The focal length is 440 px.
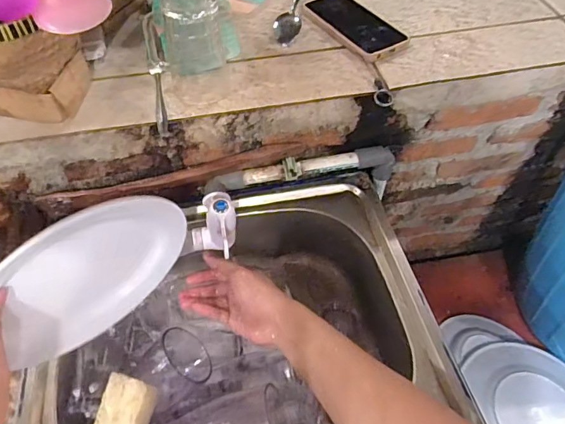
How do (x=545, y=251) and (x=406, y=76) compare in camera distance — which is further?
(x=545, y=251)

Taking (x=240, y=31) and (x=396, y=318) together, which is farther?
(x=240, y=31)

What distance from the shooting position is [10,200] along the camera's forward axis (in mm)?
571

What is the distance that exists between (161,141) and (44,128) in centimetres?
14.5

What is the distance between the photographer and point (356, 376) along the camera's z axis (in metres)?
0.47

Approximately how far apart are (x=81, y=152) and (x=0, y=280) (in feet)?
0.81

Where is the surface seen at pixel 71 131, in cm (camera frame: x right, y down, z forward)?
(-26.4, -10.1, 52.4)

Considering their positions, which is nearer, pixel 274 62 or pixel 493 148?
pixel 274 62

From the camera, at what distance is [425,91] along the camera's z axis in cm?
59.6

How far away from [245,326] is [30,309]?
0.26 meters

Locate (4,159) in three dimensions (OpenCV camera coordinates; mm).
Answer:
(-361, -67, 537)

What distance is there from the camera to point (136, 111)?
541 mm

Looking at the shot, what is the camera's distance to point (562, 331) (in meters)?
0.81

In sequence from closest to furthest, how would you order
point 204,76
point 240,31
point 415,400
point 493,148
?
point 415,400
point 204,76
point 240,31
point 493,148

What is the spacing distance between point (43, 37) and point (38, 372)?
383mm

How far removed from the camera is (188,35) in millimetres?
499

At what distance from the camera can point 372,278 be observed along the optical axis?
2.065 feet

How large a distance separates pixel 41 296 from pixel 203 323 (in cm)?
27.1

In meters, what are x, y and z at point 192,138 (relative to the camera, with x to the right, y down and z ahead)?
(-0.122, -0.099, 0.579)

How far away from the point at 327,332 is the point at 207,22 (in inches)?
14.81

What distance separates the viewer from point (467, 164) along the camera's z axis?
2.445 ft

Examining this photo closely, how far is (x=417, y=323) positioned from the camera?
568 millimetres

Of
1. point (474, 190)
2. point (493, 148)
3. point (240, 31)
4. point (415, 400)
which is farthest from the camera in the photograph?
point (474, 190)
